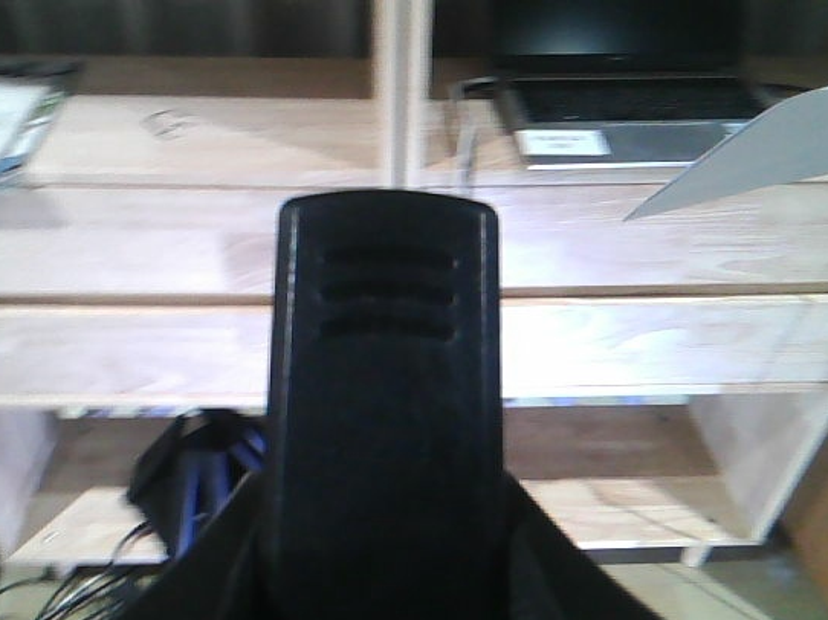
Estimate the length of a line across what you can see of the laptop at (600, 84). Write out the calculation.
Real size ≈ 29.1 cm
Edges: (498, 84), (749, 84)
Size in pixels = 749 − 498 = 251 px
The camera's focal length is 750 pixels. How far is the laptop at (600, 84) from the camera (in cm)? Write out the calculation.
Depth = focal length × real size / size in pixels = 750 × 29.1 / 251 = 87.0 cm
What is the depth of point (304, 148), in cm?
75.7
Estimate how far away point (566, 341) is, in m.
0.90
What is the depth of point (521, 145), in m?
0.76
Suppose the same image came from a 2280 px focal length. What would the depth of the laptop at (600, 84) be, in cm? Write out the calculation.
Depth = focal length × real size / size in pixels = 2280 × 29.1 / 251 = 264.3 cm
